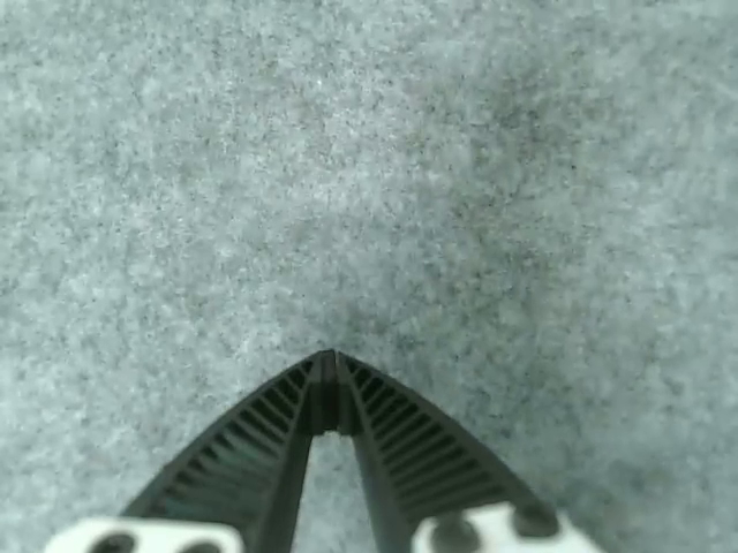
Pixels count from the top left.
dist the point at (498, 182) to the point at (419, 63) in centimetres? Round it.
4 centimetres
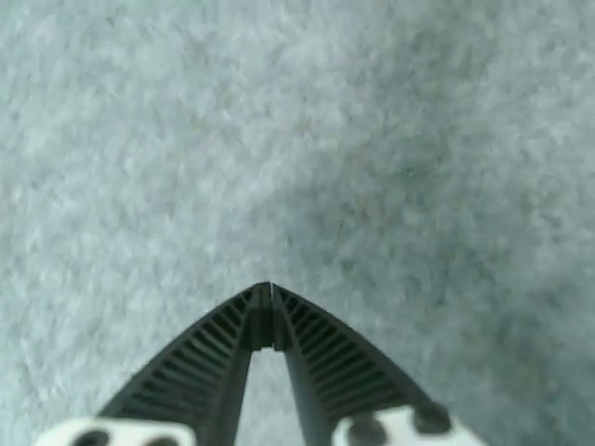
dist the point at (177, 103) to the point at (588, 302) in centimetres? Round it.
18 centimetres
